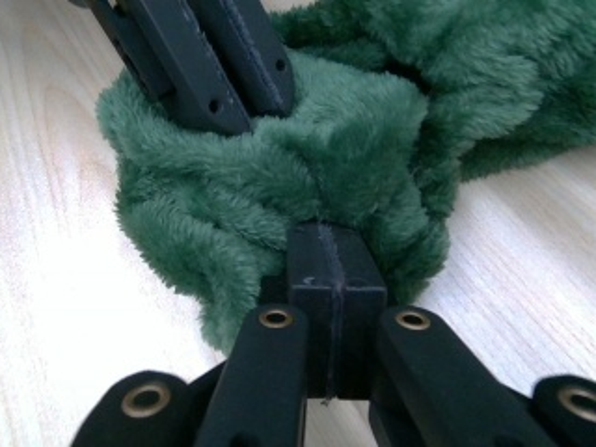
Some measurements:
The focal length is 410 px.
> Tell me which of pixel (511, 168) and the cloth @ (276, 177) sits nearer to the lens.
cloth @ (276, 177)
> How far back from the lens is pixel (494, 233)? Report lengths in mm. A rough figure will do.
119
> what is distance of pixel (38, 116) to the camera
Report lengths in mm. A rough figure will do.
147
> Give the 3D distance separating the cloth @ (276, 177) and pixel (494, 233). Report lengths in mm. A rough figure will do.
71
